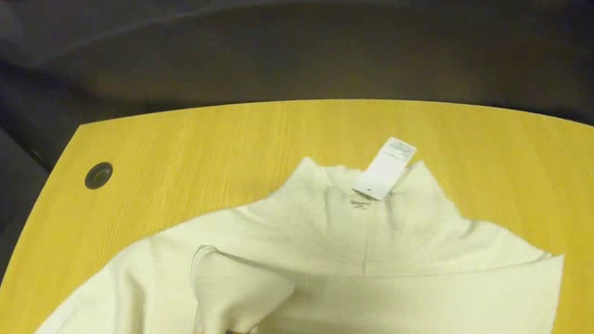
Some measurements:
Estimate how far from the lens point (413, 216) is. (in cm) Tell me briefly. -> It's about 29.6 cm away.
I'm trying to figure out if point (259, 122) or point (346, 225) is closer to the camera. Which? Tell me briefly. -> That would be point (346, 225).
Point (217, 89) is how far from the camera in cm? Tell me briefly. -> Roughly 43.8 cm from the viewpoint.
